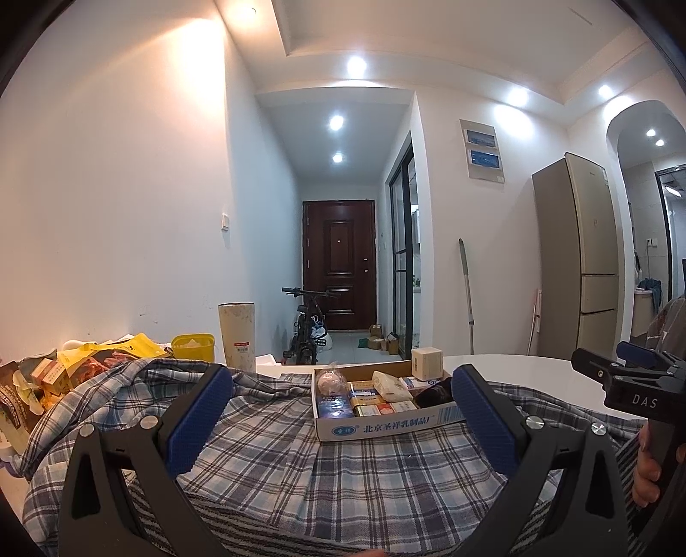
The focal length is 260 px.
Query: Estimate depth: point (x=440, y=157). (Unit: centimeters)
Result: 158.3 centimeters
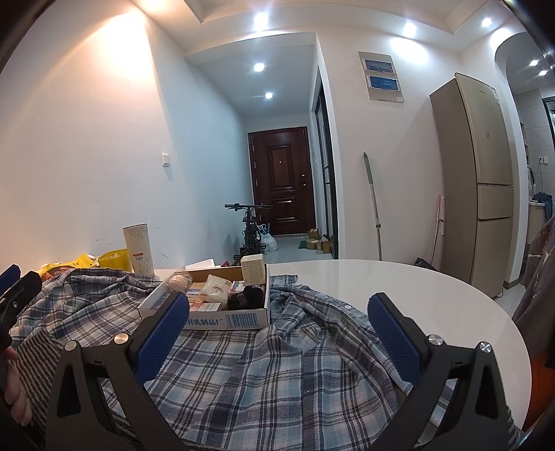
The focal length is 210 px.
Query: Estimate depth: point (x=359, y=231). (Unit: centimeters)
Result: 152.7 centimeters
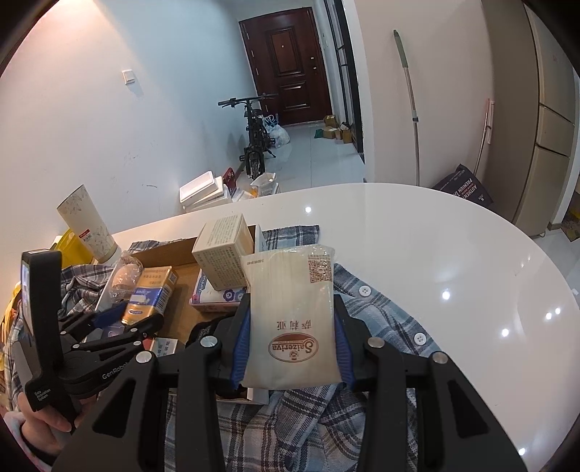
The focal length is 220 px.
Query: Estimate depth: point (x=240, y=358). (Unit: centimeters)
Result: 7.7 centimeters
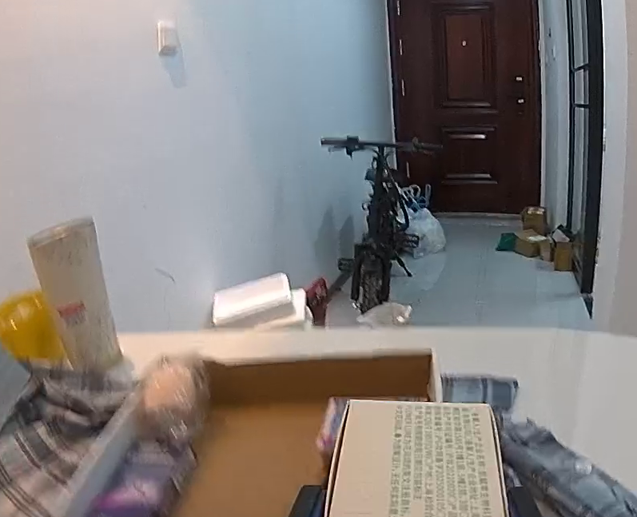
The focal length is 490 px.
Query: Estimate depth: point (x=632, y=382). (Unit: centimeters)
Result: 36.1 centimeters
